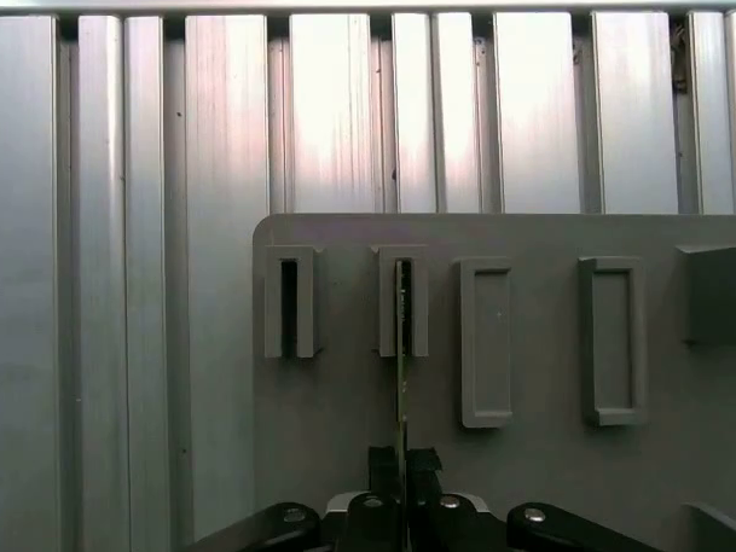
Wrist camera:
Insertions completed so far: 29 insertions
- Give me the depth of the ribbed aluminium table at [129, 290]. [inches] Just the number.
= 7
- distance camera the ram at [403, 349]
[inches] Just the number.
= 6
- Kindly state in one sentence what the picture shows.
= The picture shows a gripper holding a thin board over a grey fixture with raised rectangular holders, set on a grooved metal surface.
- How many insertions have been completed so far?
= 29 insertions
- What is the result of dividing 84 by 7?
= Dividing 84 by 7 gives 12.
- Camera-to-pixel [187, 218] range (inches)? Just the number.
= 7
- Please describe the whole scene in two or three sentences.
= A dark gripper at the bottom of the view holds a thin, upright board seen edge-on. Behind it is a grey plate with several raised rectangular holders, some with narrow slots and others with shallow recesses. The plate rests on a ribbed, silver-coloured metal surface.
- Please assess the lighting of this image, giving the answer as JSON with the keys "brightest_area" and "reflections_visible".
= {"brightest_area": "upper part of the metal surface", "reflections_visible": true}
- More than 14 inches between the camera and the point at [540, 469]? (Y/N)
= N
